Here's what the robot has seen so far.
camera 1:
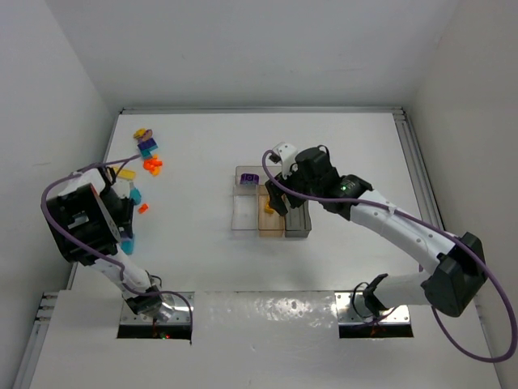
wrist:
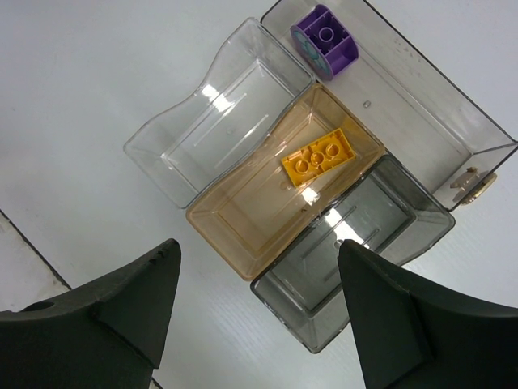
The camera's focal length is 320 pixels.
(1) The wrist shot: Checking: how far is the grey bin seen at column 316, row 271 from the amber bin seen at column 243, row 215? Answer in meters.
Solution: 0.093 m.
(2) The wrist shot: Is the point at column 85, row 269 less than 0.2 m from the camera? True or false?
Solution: False.
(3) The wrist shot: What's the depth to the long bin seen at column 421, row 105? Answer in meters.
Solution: 0.315 m.
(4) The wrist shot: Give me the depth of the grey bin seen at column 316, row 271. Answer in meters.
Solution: 0.322 m.
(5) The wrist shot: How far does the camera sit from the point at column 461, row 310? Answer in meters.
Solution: 0.067 m.
